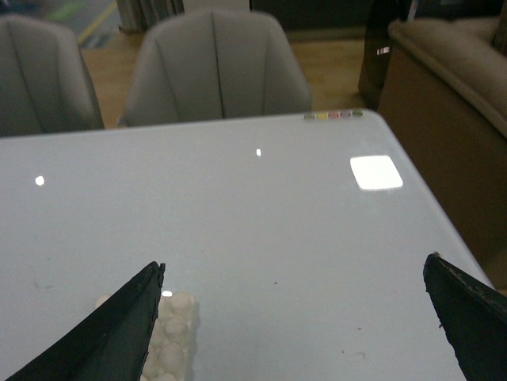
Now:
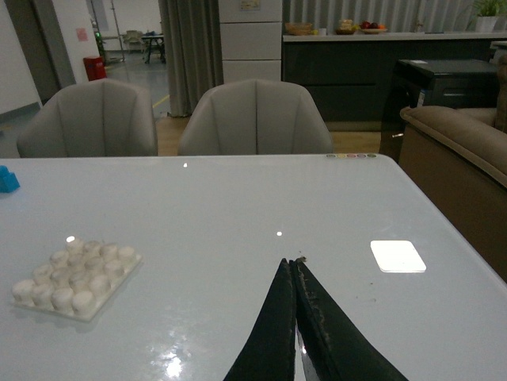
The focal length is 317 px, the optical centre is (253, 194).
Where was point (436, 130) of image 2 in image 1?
[429, 55]
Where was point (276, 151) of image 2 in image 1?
[244, 104]
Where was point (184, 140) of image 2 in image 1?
[129, 101]
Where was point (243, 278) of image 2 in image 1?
[208, 326]
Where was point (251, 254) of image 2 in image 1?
[217, 285]
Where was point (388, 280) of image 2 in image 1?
[376, 314]
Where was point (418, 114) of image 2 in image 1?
[409, 33]
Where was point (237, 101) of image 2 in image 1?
[190, 42]
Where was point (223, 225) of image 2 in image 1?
[181, 238]
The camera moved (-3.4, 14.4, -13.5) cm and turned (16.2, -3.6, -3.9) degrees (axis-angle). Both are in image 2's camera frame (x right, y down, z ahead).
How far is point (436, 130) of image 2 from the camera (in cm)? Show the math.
Same point in image 1: (429, 55)
Lens distortion: small
Corrected for the turn = (429, 55) rotated by (-16.2, 3.6, 3.9) degrees = (448, 161)
Shift in y = 161 - 130 = 31 px
Pixels from centre = 161 - 194 = -33 px
Depth = (focal length * move down - pixels from centre * move ahead) / shift = (317 * 14.4 - (-33) * (-13.5)) / 31 = (4564.8 - 445.5) / 31 = 4119.3 / 31 = 132.9 cm
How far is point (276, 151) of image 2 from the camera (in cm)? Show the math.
Same point in image 1: (244, 104)
Lens distortion: small
Corrected for the turn = (244, 104) rotated by (-16.2, 3.6, 3.9) degrees = (267, 196)
Shift in y = 196 - 151 = 45 px
Pixels from centre = 196 - 194 = 2 px
Depth = (focal length * move down - pixels from centre * move ahead) / shift = (317 * 14.4 - 2 * (-13.5)) / 45 = (4564.8 - (-27)) / 45 = 4591.8 / 45 = 102.0 cm
